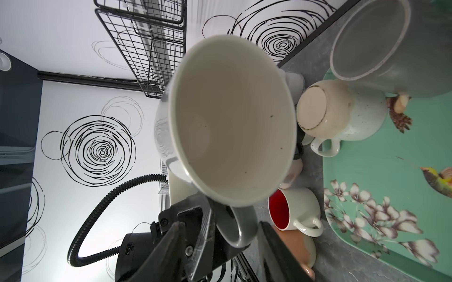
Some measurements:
Question: Which item is closer to the fingertips of the robot's gripper, the cream mug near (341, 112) or the handle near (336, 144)?
Answer: cream mug

Question: To come in line with the gripper, should the green tray near (401, 224) be moved right or left in this photo?
Answer: left

Question: vertically in the picture, does the handle go down or up to reach the green tray near (401, 224)?
Answer: down

Question: Is advancing the gripper 0.05 m enough to take its fingertips past the green tray near (401, 224)?
Answer: nope

